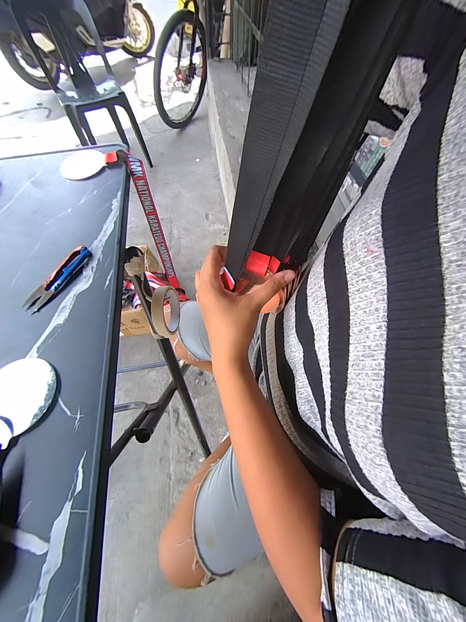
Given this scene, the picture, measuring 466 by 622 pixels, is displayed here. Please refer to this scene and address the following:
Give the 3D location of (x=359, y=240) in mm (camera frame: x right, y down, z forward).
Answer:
(93, -52, 162)

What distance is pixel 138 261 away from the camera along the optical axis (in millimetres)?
340

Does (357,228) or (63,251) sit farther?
(63,251)

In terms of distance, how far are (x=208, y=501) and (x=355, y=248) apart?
48.7 cm

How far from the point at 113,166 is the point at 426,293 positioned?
49.2cm

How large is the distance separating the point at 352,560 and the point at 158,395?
33.09 inches

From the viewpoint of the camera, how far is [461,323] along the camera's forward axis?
0.356ft

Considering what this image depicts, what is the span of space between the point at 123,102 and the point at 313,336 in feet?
6.55

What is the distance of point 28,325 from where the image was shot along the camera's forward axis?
25.9cm

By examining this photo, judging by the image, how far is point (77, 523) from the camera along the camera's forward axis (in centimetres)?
17.6

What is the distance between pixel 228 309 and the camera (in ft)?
0.78

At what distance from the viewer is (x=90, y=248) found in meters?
0.31

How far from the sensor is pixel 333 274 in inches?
7.36

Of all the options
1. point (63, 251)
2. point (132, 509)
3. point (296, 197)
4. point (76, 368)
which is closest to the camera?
point (296, 197)

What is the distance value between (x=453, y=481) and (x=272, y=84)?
0.705 feet

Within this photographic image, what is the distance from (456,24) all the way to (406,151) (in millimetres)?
77

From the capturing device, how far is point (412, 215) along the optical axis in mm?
137

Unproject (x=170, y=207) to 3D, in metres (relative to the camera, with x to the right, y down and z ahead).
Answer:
(-0.411, -0.680, 1.439)

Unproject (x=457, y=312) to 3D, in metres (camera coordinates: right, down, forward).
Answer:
(0.116, 0.001, 0.114)

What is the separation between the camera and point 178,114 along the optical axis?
218.5 cm

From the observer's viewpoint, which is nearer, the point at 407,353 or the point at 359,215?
the point at 407,353

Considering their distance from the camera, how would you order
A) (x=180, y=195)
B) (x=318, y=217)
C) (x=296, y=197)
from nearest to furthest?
(x=296, y=197), (x=318, y=217), (x=180, y=195)

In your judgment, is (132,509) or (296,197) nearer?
(296,197)
